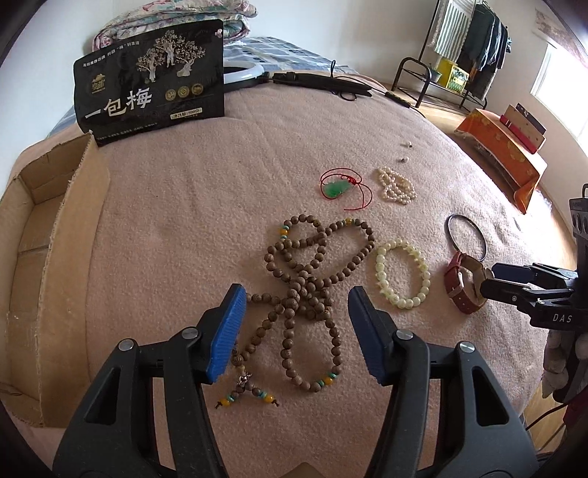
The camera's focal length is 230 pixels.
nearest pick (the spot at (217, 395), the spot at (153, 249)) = The spot at (217, 395)
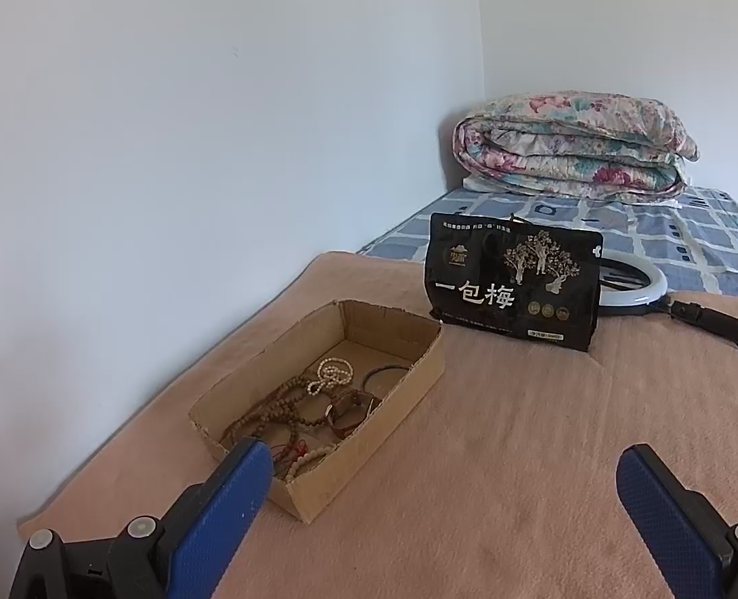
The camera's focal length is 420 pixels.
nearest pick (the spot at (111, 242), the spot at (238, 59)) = The spot at (111, 242)
